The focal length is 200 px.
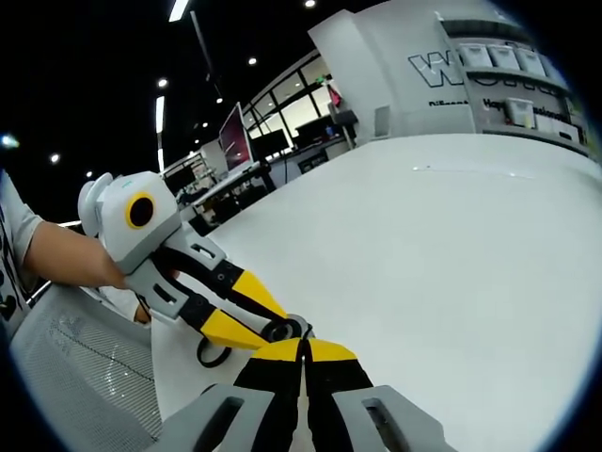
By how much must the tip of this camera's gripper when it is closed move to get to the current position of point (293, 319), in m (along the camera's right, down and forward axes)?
(-0.011, -0.004, 0.012)

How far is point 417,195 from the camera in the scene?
0.842ft

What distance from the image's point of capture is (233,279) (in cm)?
14.4

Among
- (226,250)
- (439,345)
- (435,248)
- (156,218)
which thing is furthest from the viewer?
(226,250)

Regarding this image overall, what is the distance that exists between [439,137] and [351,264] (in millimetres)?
660

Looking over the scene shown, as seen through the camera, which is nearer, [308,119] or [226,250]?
[226,250]

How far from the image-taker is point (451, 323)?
0.328 feet

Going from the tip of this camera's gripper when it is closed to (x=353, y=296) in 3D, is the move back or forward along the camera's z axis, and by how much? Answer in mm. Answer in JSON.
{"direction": "forward", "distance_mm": 36}

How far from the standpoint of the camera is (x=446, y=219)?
18.6 cm

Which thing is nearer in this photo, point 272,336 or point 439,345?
point 439,345

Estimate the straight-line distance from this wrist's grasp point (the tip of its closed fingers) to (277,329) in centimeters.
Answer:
2.6

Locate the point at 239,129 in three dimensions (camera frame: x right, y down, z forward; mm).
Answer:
(-223, -384, 597)

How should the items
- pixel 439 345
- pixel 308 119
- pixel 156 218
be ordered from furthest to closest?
1. pixel 308 119
2. pixel 156 218
3. pixel 439 345

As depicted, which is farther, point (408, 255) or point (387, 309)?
point (408, 255)

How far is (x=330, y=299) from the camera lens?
0.552 feet

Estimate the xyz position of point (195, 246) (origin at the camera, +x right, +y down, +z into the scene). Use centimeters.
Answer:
(-9.5, 0.6, 15.8)

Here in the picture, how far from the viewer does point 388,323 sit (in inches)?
4.94

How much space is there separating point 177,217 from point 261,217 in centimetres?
30.4

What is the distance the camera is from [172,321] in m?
0.11

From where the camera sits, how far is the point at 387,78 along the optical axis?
131.7 centimetres

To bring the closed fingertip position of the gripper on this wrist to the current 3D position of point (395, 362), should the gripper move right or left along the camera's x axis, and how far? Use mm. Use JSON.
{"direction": "right", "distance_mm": 54}

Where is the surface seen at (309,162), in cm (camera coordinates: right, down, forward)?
(6.6, -77.4, 190.3)

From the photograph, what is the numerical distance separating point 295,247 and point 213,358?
0.17 meters

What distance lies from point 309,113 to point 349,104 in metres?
1.35

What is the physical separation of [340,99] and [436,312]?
2.54 metres

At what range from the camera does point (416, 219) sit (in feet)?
0.69

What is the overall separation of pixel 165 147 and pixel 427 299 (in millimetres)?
4650
